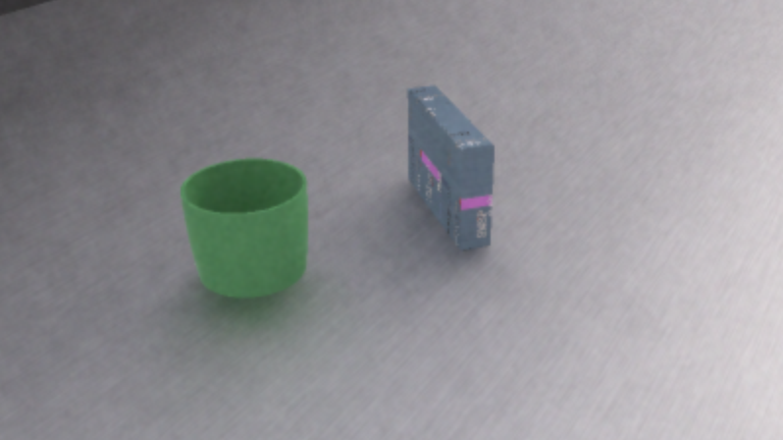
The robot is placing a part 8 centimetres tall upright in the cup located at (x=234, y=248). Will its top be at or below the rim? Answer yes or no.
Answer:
No.
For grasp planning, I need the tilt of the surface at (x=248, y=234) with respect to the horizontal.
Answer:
88 deg.
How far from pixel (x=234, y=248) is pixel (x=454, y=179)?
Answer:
12 centimetres.
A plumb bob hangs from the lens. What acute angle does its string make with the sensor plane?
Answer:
29 deg.
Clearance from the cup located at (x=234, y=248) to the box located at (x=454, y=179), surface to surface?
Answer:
7 centimetres.
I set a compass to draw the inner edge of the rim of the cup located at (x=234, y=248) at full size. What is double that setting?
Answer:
6 centimetres.
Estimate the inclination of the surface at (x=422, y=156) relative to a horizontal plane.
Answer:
90 deg.
